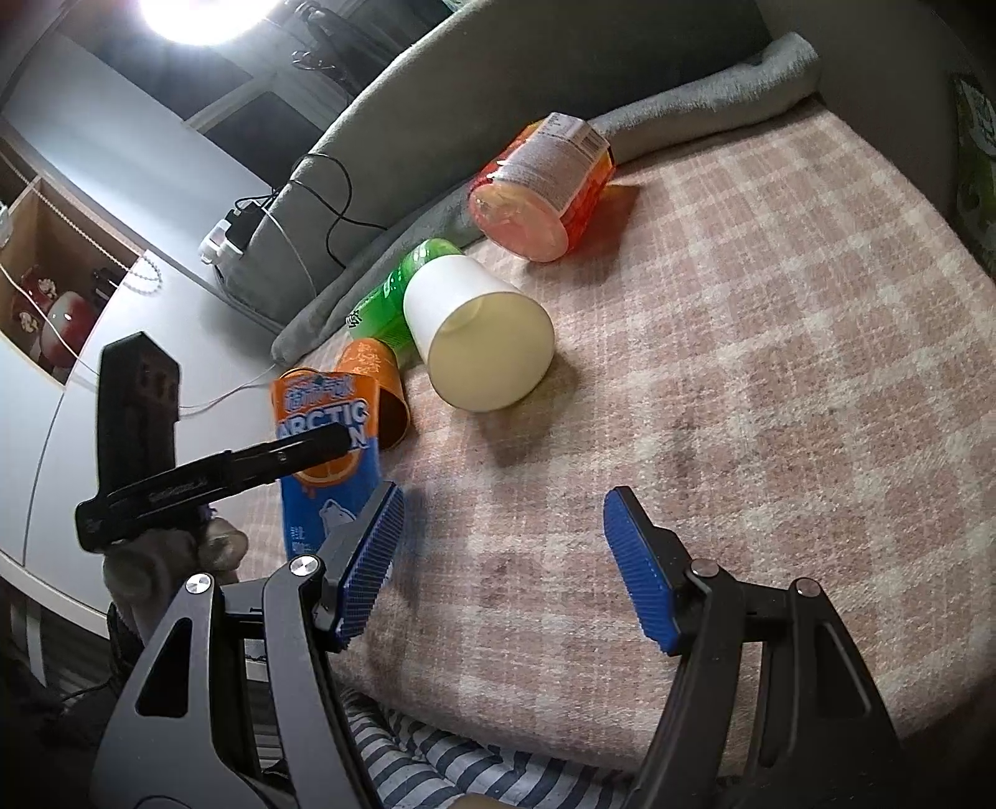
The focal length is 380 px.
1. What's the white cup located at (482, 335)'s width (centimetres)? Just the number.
7
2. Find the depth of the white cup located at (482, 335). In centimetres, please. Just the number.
19
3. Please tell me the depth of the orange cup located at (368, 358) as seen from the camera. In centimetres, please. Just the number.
29
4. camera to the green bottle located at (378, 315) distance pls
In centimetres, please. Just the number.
31
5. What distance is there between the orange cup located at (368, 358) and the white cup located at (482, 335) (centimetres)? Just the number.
14
